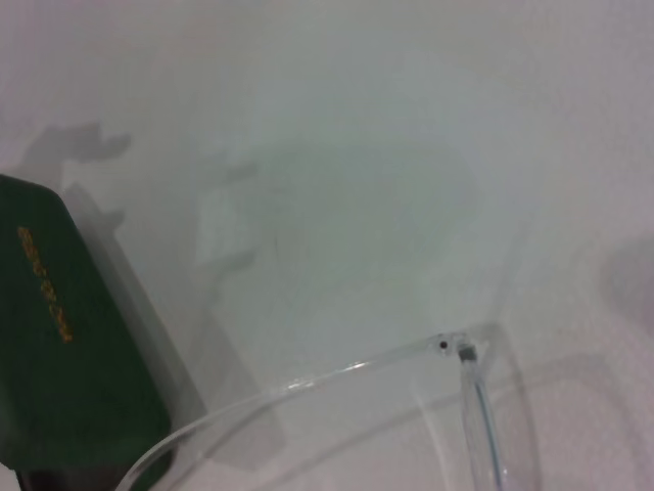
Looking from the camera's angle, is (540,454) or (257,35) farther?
(257,35)

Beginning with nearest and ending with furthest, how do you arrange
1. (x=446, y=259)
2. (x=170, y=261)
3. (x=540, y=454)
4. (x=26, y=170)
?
(x=540, y=454), (x=446, y=259), (x=170, y=261), (x=26, y=170)

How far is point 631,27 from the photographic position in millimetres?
257

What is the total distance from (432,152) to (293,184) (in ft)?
0.221

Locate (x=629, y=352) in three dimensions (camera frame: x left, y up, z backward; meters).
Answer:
(-0.099, -0.035, -0.208)

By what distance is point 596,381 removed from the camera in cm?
20.9

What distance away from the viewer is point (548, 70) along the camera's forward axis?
0.264 m

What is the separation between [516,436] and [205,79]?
0.248 meters

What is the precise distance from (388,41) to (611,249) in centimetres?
14.9

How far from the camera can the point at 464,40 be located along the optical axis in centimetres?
28.8

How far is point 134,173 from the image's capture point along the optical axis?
341 millimetres

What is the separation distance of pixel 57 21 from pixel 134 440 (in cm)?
32.1

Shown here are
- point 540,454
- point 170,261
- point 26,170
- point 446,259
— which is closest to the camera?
point 540,454

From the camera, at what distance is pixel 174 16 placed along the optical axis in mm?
383

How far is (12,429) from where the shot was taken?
201 millimetres

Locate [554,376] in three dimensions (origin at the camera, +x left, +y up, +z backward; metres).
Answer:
(-0.076, -0.045, -0.214)

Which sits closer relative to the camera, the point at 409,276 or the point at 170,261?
the point at 409,276

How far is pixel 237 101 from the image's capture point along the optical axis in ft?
1.087

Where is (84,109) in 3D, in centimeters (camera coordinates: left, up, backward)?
(15.2, 8.4, -38.2)

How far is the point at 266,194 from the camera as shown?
29.8 centimetres

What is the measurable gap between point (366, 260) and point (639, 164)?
11.0 cm

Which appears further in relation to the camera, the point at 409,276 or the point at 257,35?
the point at 257,35
